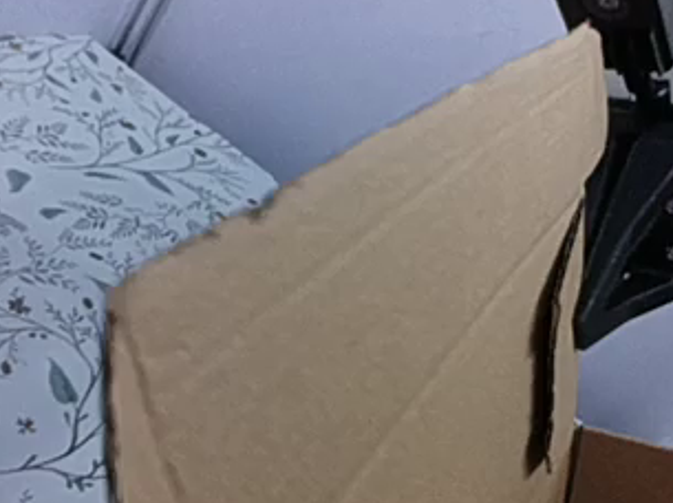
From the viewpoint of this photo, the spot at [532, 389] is 18.1 cm away.
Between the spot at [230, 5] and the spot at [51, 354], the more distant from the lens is the spot at [230, 5].
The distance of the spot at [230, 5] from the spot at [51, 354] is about 51.1 cm.
